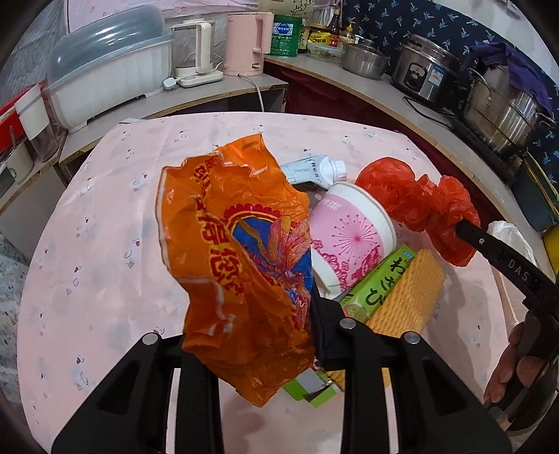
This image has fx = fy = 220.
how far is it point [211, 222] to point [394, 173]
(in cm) 17
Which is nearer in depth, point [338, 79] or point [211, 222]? point [211, 222]
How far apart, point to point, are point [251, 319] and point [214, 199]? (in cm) 4
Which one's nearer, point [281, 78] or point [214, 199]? point [214, 199]
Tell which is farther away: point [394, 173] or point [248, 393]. point [394, 173]
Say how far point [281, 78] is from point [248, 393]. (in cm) 84
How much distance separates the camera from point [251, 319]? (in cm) 6
